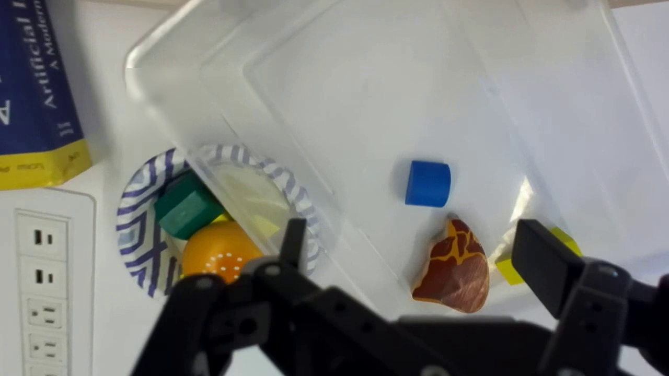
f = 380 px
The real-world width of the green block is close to 4 cm.
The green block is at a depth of 28 cm.
